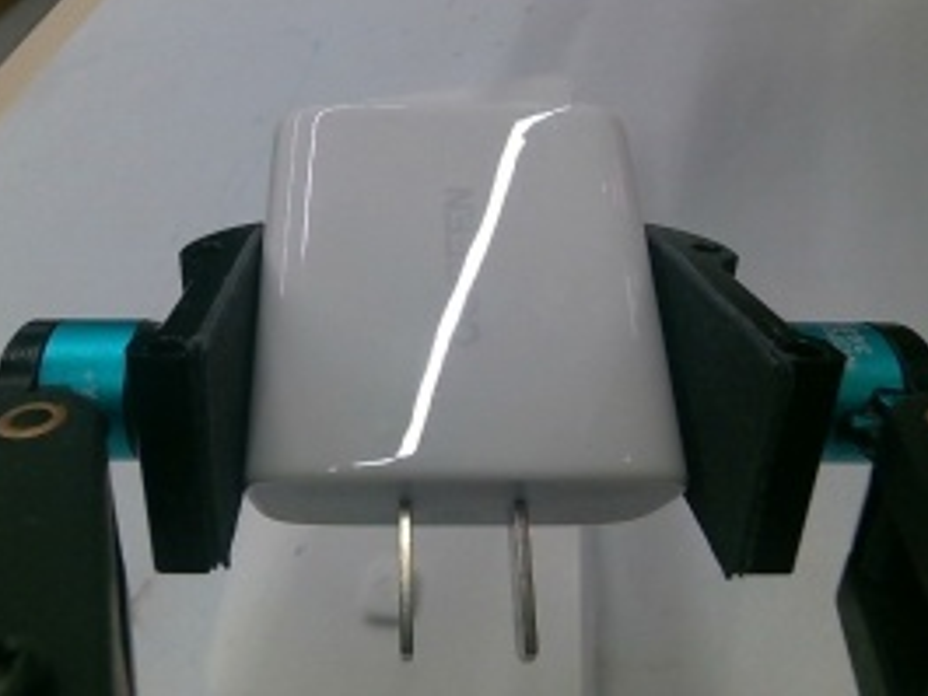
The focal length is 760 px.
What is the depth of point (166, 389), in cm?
7.5
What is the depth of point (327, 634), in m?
0.17
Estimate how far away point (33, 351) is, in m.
0.08
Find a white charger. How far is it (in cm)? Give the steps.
Location: (467, 407)
Edge pixels: (257, 379), (667, 379)
Apparent size = 667 − 257 = 410 px
Real size ≈ 4.8 cm
Distance from the camera = focal length × real size / apparent size = 760 × 4.8 / 410 = 8.9 cm
